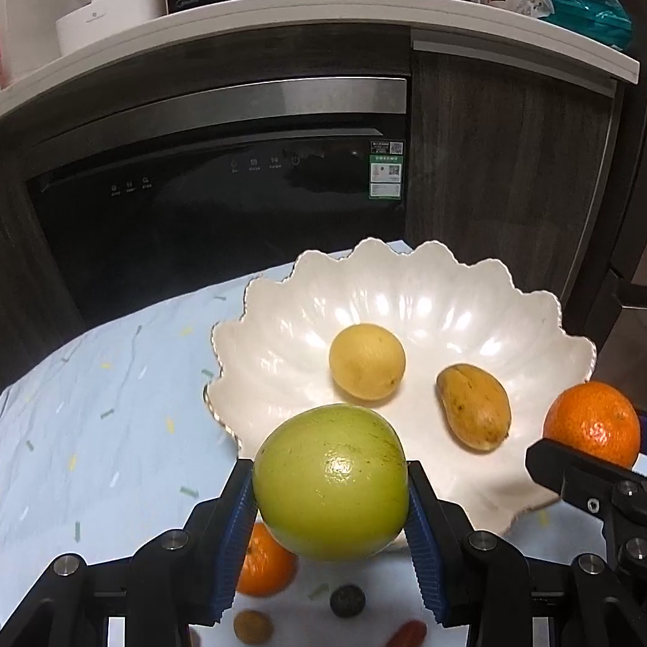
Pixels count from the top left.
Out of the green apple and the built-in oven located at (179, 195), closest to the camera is the green apple.
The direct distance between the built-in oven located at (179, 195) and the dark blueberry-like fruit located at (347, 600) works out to 51.9 centimetres.
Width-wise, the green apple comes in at 4.2 centimetres.
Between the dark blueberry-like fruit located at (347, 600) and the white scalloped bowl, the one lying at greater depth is the white scalloped bowl.
